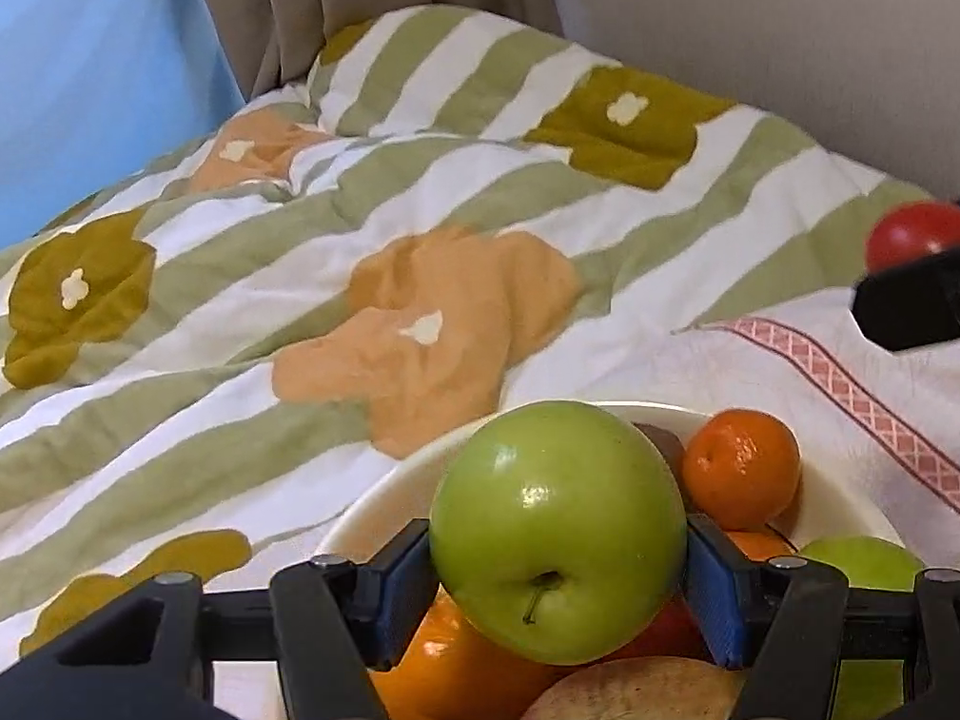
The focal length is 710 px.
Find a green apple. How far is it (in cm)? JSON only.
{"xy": [554, 513], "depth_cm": 12.1}
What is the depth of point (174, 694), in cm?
6.2
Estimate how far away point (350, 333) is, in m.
0.62
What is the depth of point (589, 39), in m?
1.27
